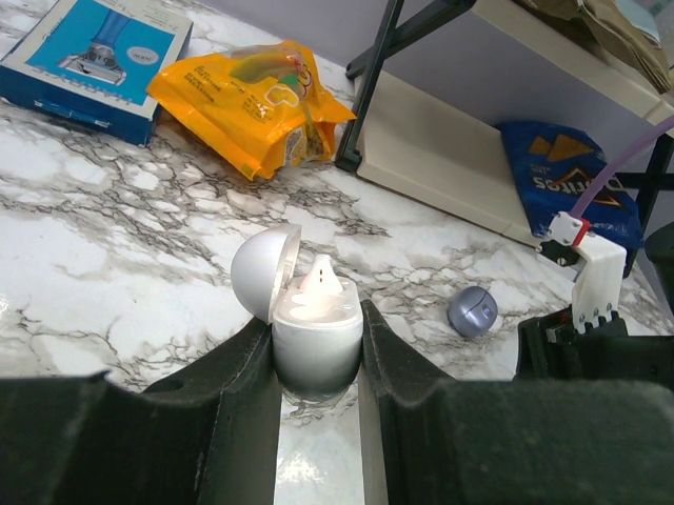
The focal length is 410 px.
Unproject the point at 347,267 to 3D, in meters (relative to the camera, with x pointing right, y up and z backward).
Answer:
(0.007, -0.010, -0.411)

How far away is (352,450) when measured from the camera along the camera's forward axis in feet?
1.018

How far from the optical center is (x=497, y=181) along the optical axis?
613 mm

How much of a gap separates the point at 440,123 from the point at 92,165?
0.481 m

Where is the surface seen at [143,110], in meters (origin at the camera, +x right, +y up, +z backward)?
(-0.172, 0.128, -0.358)

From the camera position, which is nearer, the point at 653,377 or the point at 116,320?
the point at 653,377

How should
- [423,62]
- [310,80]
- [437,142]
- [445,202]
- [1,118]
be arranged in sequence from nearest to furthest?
[1,118] → [310,80] → [445,202] → [437,142] → [423,62]

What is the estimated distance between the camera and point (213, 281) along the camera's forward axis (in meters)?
0.335

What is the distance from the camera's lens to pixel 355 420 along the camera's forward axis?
0.325 meters

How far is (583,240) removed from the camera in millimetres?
290

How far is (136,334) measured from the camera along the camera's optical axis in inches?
11.24

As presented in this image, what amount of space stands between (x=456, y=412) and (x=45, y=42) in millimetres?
462

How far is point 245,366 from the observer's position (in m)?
0.092

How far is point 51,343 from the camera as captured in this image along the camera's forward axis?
0.259m

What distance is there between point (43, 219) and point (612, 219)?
2.180 feet

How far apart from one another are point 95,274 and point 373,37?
533 millimetres

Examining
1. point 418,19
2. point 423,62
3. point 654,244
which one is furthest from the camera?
point 423,62

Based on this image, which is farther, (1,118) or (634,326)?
(634,326)

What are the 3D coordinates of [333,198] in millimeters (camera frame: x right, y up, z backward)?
(-7, 66, -460)

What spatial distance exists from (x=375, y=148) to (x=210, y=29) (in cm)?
27.1

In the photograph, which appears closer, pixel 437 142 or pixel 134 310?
pixel 134 310

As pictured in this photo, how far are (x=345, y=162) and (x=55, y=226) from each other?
11.75 inches

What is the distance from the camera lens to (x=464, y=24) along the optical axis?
1.993ft
